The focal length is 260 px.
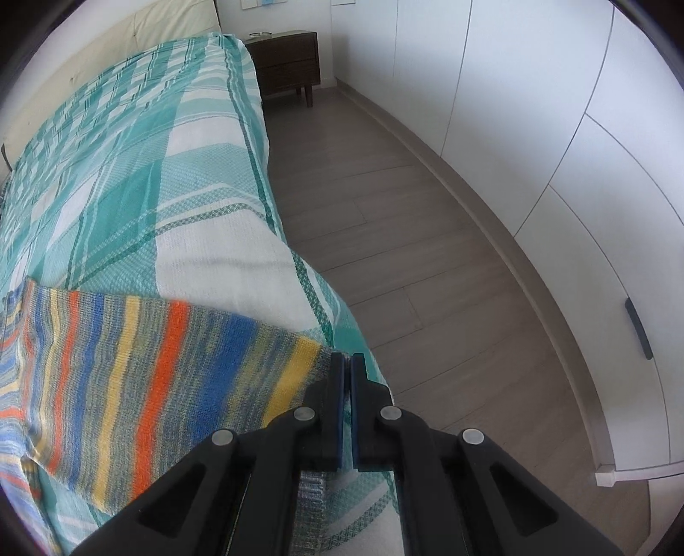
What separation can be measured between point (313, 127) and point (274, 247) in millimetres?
1188

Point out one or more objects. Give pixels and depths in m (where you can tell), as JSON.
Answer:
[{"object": "grey wood floor", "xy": [406, 240], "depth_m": 0.725}, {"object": "dark nightstand", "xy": [287, 64]}]

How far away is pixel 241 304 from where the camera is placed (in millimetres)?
104

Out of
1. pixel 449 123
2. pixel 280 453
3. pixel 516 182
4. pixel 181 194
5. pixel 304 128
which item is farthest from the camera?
pixel 304 128

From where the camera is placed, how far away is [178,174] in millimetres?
136

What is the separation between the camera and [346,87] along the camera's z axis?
1.210 metres

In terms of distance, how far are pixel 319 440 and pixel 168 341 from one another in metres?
0.073

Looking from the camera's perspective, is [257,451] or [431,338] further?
[431,338]

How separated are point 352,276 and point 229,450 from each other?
62.0 cm

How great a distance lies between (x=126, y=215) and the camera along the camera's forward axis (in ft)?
0.400

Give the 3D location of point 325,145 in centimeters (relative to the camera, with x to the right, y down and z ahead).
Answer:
(-8.3, -61.1, 96.3)

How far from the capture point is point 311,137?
99.5 cm

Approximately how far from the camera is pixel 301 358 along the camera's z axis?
107 mm

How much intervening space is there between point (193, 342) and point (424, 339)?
56.7 centimetres

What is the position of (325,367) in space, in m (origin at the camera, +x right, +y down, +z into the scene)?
(-0.009, 0.031, 0.108)

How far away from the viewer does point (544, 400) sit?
50.5 cm

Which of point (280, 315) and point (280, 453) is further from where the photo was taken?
point (280, 315)

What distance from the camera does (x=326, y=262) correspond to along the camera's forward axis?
27.29 inches
